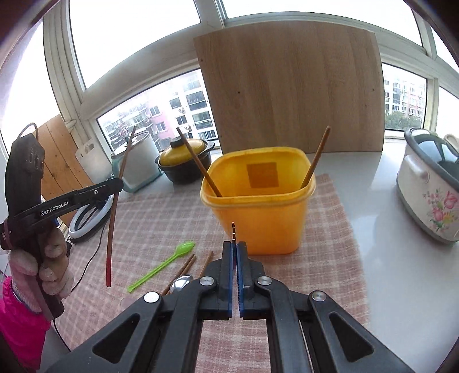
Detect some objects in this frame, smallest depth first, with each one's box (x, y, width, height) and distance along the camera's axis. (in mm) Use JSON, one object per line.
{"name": "metal spoon", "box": [170, 275, 23, 19], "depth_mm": 273}
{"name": "yellow plastic bin", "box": [200, 147, 116, 108], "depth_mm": 310}
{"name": "green plastic spoon", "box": [127, 241, 68, 52], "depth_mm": 330}
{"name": "wooden board", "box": [194, 21, 190, 132], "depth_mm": 389}
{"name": "checkered tablecloth", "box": [56, 174, 313, 199], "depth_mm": 405}
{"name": "white rice cooker", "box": [111, 131, 51, 62], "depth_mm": 537}
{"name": "white cutting board", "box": [75, 139, 37, 45], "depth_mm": 622}

